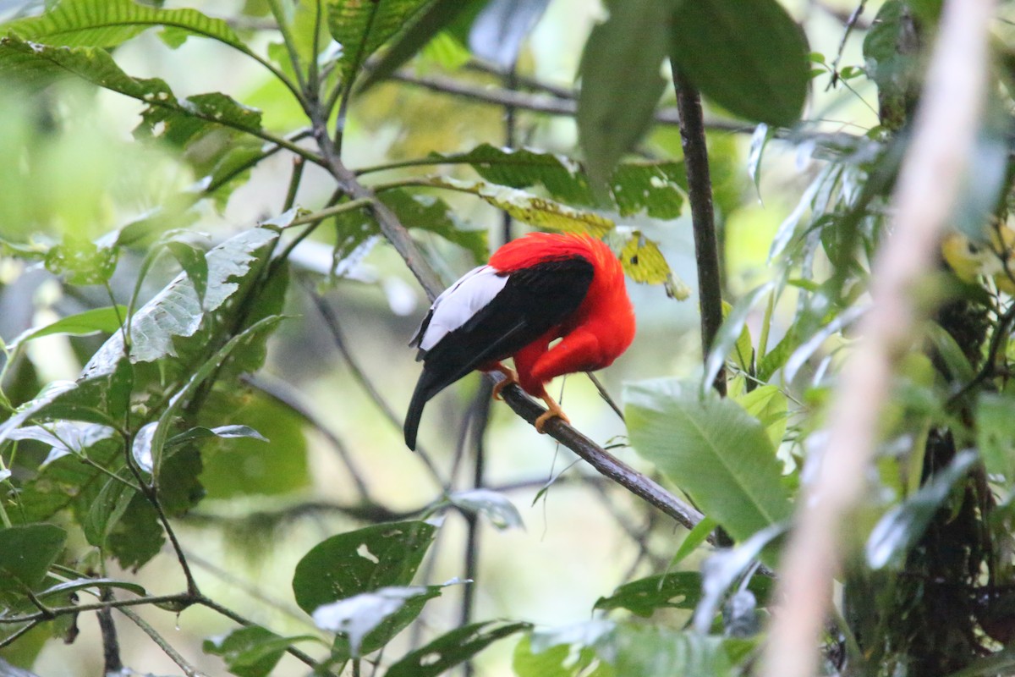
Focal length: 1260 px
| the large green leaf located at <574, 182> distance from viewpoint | 1.277 m |
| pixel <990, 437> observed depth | 0.723 m |
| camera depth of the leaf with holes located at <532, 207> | 1.165 m |
